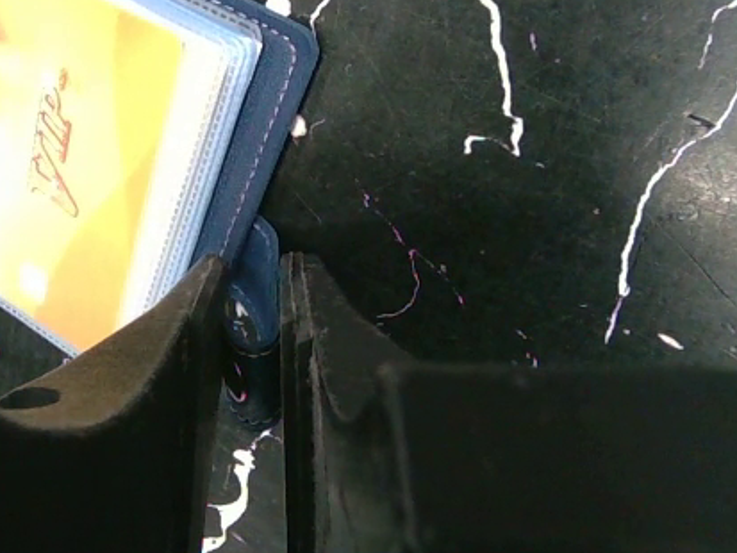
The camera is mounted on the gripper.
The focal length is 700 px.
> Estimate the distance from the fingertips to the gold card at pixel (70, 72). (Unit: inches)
2.2 in.
